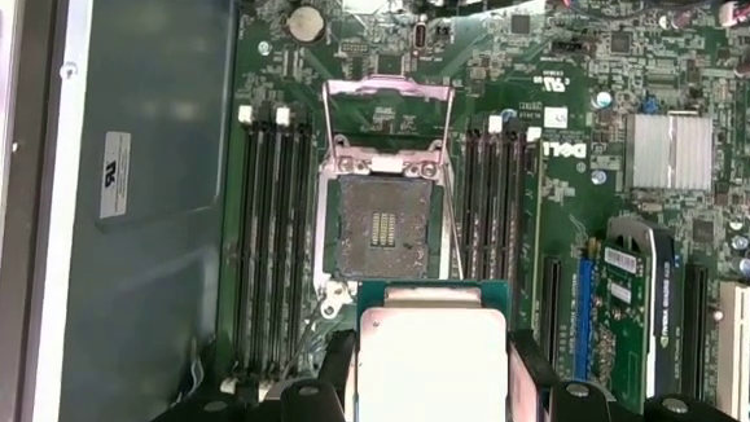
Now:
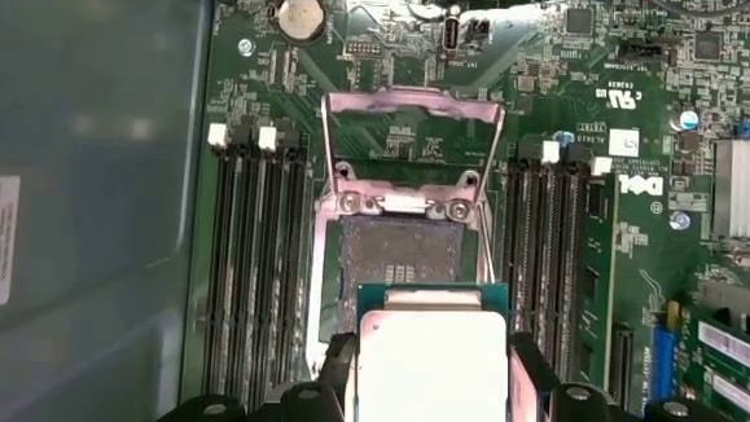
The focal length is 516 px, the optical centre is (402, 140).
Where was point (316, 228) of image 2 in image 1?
[320, 185]
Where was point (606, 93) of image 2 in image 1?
[542, 80]
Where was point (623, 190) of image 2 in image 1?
[555, 154]
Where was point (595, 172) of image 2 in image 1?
[529, 139]
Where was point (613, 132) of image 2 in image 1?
[547, 109]
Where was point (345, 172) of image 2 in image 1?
[341, 142]
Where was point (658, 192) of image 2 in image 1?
[582, 155]
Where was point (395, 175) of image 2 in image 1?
[380, 144]
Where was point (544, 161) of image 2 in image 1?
[490, 131]
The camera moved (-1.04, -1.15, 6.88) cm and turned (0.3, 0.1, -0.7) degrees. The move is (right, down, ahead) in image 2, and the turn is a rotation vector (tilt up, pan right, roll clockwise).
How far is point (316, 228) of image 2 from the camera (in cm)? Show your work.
Match in image 1: (320, 185)
Lens distortion: small
Without the rotation = (320, 185) rotated by (-0.3, -0.1, 0.7) degrees = (318, 187)
Parallax in y = 187 - 228 = -41 px
Pixels from centre = 187 - 140 = 47 px
Depth = (focal length * move down - pixels from centre * move ahead) / parallax = (516 * (-1.15) - 47 * 6.88) / (-41) = (-593.4 - 323.36) / (-41) = -916.76 / (-41) = 22.4 cm
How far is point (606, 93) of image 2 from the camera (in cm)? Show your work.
Match in image 1: (542, 80)
Lens distortion: small
Without the rotation = (542, 80) rotated by (-0.3, -0.1, 0.7) degrees = (542, 84)
Parallax in x = 542 - 606 = -64 px
Pixels from centre = 542 - 402 = 140 px
Depth = (focal length * move right - pixels from centre * move ahead) / parallax = (516 * (-1.04) - 140 * 6.88) / (-64) = (-536.64 - 963.2) / (-64) = -1499.84 / (-64) = 23.4 cm
